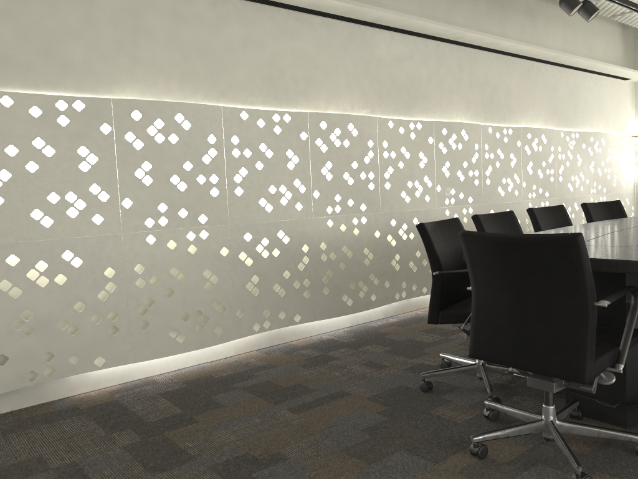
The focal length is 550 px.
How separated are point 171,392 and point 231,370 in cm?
38

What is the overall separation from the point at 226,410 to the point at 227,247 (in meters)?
0.99

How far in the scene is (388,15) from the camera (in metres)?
3.53

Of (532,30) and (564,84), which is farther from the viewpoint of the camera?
(564,84)

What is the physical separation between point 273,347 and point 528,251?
77.9 inches

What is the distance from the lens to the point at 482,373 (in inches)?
95.8

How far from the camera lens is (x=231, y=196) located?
308 cm

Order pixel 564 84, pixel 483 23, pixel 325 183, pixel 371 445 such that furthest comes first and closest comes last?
pixel 564 84
pixel 483 23
pixel 325 183
pixel 371 445

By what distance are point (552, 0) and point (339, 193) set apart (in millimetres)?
3308

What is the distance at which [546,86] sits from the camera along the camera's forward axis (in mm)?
5234

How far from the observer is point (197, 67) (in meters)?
2.99

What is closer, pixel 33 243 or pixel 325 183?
pixel 33 243

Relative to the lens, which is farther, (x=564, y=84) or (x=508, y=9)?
(x=564, y=84)

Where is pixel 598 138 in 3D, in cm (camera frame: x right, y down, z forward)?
(291, -105, 576)

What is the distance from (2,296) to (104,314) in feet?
1.47

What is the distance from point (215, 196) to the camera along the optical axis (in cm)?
308

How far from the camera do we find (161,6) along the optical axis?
2854 mm

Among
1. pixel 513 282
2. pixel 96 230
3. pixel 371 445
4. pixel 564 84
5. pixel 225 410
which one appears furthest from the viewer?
pixel 564 84

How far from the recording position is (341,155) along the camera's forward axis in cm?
357

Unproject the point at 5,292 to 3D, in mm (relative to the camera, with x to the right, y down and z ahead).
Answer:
(-1359, 231, 2393)

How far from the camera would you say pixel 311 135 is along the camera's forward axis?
3.41 metres

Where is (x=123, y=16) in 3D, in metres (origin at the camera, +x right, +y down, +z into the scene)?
(-0.97, -1.10, 2.73)

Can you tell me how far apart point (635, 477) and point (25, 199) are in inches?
99.7
